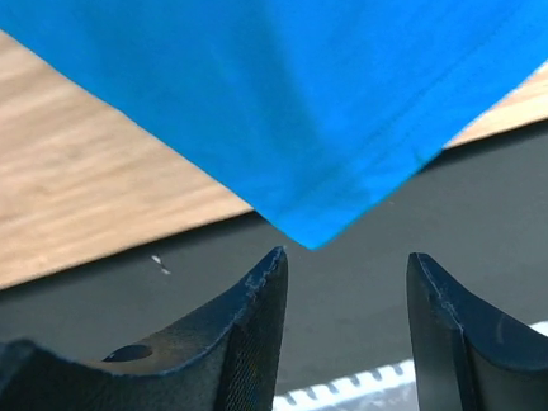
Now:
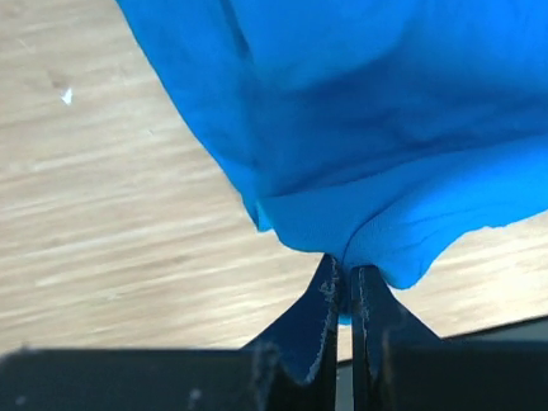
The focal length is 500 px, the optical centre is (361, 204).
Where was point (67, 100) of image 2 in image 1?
out of view
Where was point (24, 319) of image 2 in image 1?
out of view
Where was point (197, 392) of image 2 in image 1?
on the gripper
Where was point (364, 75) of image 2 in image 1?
out of view
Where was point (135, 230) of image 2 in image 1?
out of view
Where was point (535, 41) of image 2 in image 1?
out of view
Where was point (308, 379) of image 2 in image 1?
on the gripper
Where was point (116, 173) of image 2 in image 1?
out of view
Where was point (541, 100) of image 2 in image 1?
out of view
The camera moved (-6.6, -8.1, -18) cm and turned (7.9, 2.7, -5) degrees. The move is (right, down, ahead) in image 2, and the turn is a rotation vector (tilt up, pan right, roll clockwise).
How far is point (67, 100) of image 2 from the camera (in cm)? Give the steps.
Match in image 1: out of view, so can't triangulate
Estimated depth ≈ 22.8 cm
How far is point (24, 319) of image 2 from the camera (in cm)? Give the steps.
Match in image 1: out of view, so can't triangulate
Estimated depth ≈ 29.2 cm
